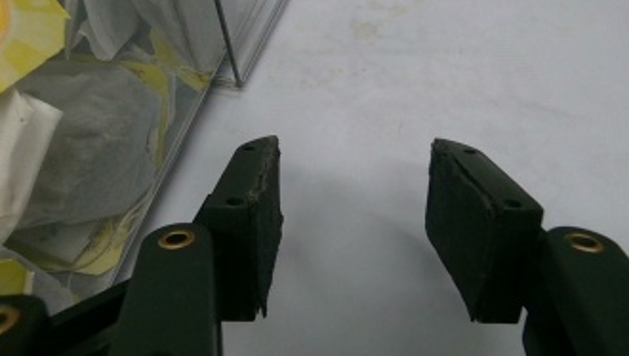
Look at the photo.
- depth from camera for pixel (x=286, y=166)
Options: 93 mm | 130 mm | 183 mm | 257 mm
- 130 mm
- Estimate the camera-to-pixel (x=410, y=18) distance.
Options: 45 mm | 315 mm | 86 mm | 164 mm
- 164 mm
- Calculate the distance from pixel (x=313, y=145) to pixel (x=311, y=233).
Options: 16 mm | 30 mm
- 30 mm
